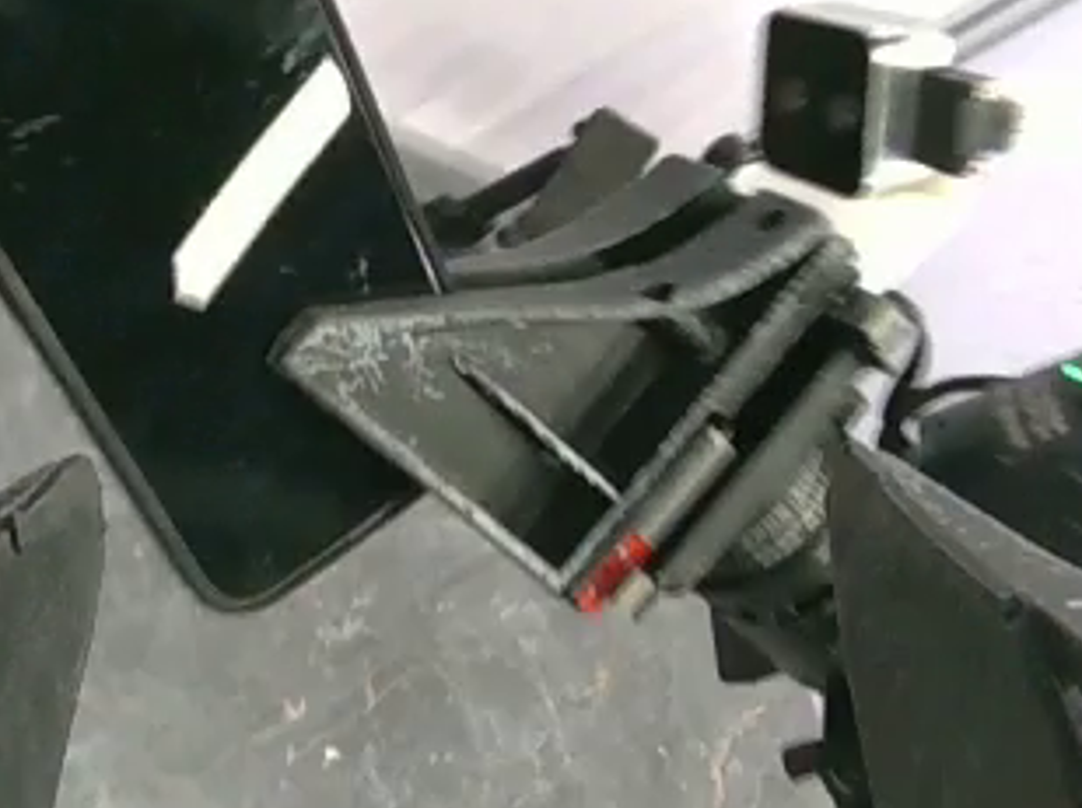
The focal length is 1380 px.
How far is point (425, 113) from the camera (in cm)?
89.0
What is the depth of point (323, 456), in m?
0.27
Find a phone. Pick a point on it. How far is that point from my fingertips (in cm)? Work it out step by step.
Where the fingertips would meet: at (467, 481), depth ≈ 14.9 cm
Phone: at (92, 26), depth ≈ 22.0 cm
Ahead = object depth − fingertip depth = 22.0 − 14.9 = 7.1 cm
Right of the fingertips ≈ -6.1 cm
Down from the fingertips ≈ -6.4 cm
Distance = √(ahead² + right² + down²) = √(7.1² + (-6.1)² + (-6.4)²) = 11.3 cm
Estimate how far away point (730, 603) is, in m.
0.34
